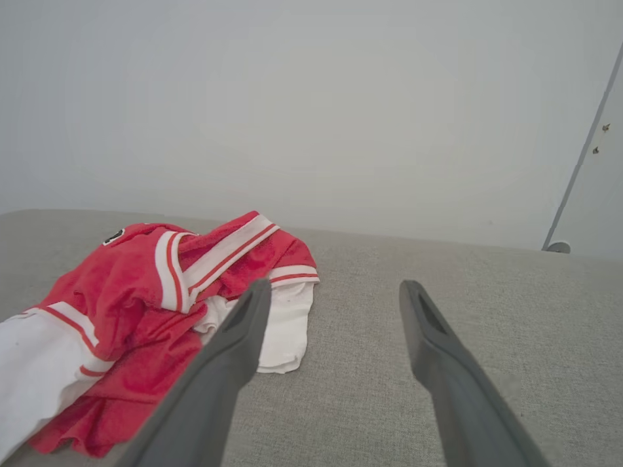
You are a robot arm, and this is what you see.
- What's the as-the-crow-flies distance from the spot at (574,406) to the garment at (128,293)? A rough figure will do.
- About 32 cm.
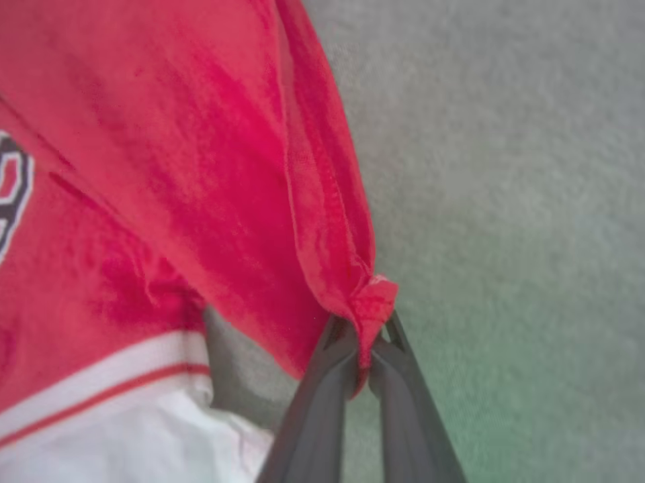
- What's the as-the-crow-flies distance from the spot at (549,147) to the spot at (437,97)? A rough figure will do.
- About 4 cm.
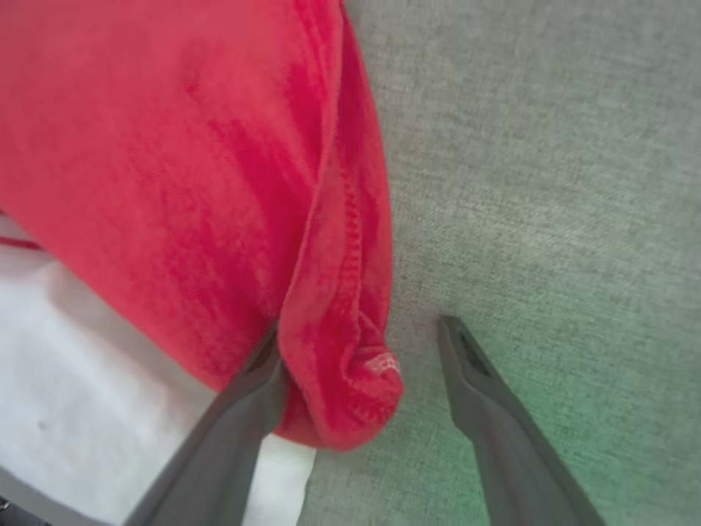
- What's the as-the-crow-flies distance from the spot at (403,296) to the spot at (262,210)? A rough figure will do.
- About 4 cm.
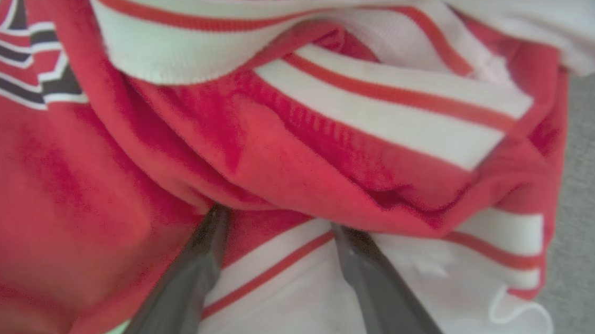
- What's the as-the-crow-flies distance from the spot at (136,110) to the spot at (56,259)? A rough figure will do.
- About 6 cm.
